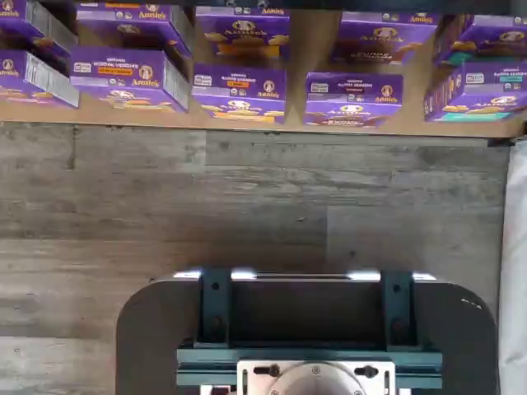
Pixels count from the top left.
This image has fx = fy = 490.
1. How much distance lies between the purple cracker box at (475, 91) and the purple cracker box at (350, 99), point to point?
17.9 cm.
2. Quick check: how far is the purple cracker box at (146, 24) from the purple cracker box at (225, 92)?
16.1 cm.
